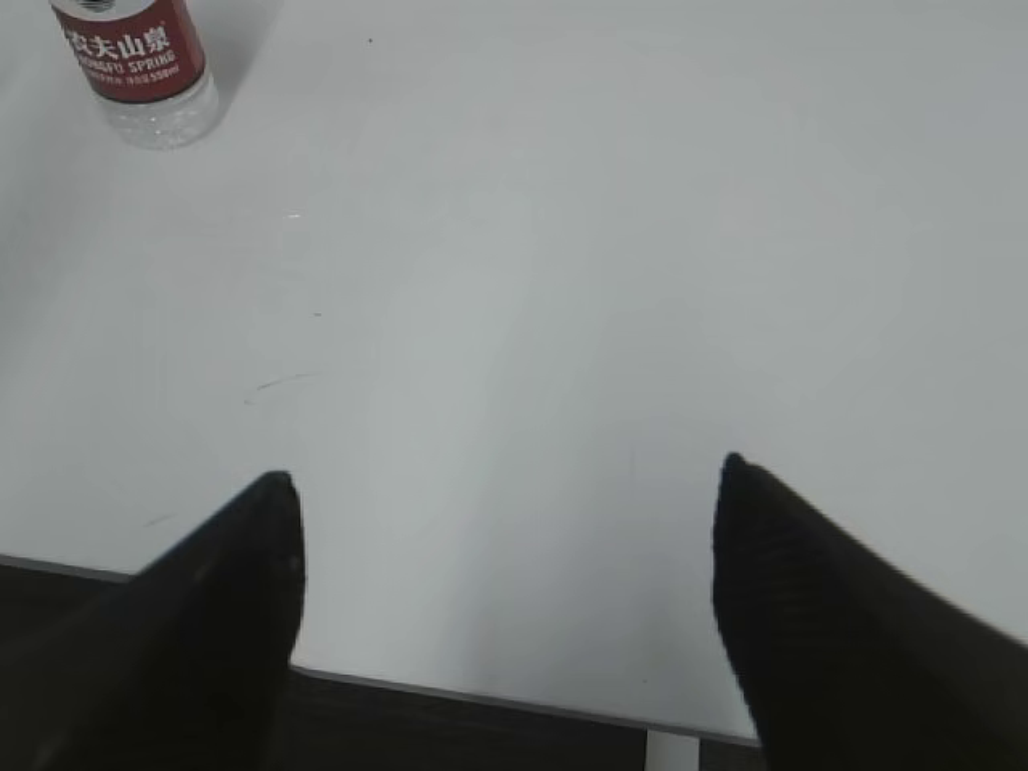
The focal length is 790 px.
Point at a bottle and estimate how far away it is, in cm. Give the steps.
Location: (137, 48)
Edge pixels: (90, 83), (198, 40)
Span in the image = sqrt((198 - 90)**2 + (83 - 40)**2) = 116 px
Physical span ~ 5.8 cm
Depth = focal length * physical span / span in the image = 790 * 5.8 / 116 = 39.5 cm
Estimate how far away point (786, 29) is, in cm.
52.6
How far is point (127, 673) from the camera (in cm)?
7.0
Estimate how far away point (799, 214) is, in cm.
43.5
